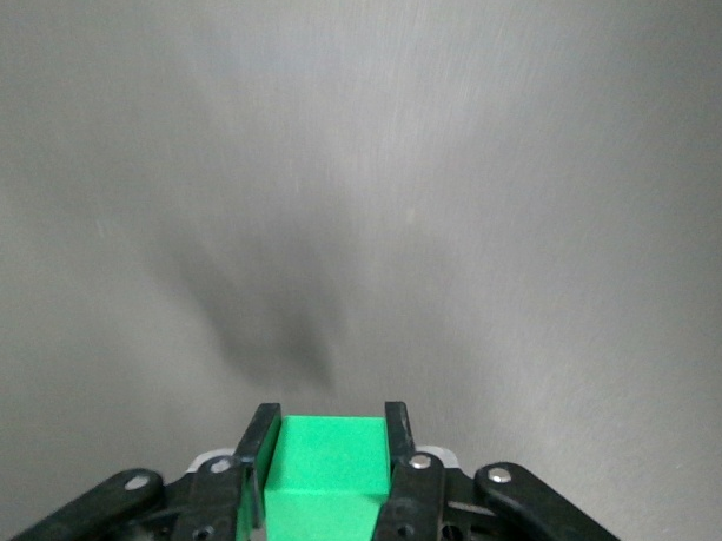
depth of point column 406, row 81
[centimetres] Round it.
It's 18cm away.
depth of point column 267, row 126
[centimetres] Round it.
It's 18cm away.
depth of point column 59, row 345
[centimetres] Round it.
It's 20cm away.
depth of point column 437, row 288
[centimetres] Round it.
It's 19cm away.
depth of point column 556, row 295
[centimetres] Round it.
It's 19cm away.
